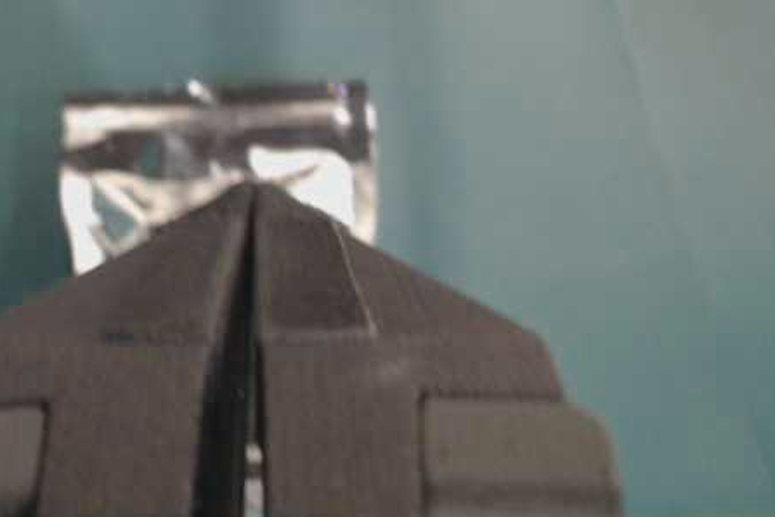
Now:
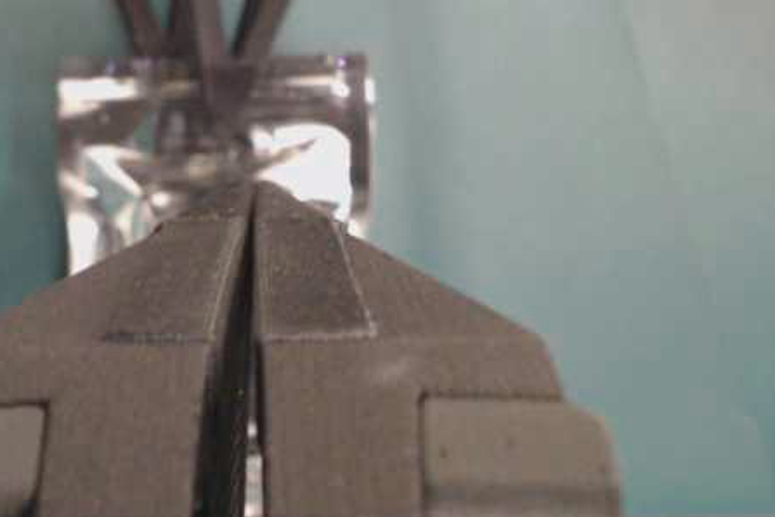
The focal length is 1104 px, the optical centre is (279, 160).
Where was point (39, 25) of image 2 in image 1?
[44, 53]
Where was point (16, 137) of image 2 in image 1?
[20, 163]
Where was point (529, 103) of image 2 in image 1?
[527, 128]
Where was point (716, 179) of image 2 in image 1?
[714, 203]
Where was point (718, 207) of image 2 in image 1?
[715, 231]
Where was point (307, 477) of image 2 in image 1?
moved
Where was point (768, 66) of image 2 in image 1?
[766, 91]
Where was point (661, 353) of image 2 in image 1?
[658, 375]
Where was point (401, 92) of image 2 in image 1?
[400, 118]
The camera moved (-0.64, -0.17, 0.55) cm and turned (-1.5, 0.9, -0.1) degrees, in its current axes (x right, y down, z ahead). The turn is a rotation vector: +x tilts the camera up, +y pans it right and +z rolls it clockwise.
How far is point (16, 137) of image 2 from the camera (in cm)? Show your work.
In image 1: (20, 163)
Lens distortion: small
Without the rotation = (20, 163) rotated by (1.5, -0.9, 0.1) degrees = (2, 134)
Shift in x = 2 - 16 = -14 px
Pixels from centre = 2 - 279 = -277 px
Depth = (focal length · move right - pixels from centre · move ahead) / shift = (1104 · (-0.64) - (-277) · 0.55) / (-14) = (-706.56 - (-152.35)) / (-14) = -554.21 / (-14) = 39.6 cm
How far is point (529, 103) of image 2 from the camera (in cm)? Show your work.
In image 1: (527, 128)
Lens distortion: small
Without the rotation = (527, 128) rotated by (1.5, -0.9, 0.1) degrees = (509, 100)
Shift in x = 509 - 529 = -20 px
Pixels from centre = 509 - 279 = 230 px
Depth = (focal length · move right - pixels from centre · move ahead) / shift = (1104 · (-0.64) - 230 · 0.55) / (-20) = (-706.56 - 126.5) / (-20) = -833.06 / (-20) = 41.7 cm
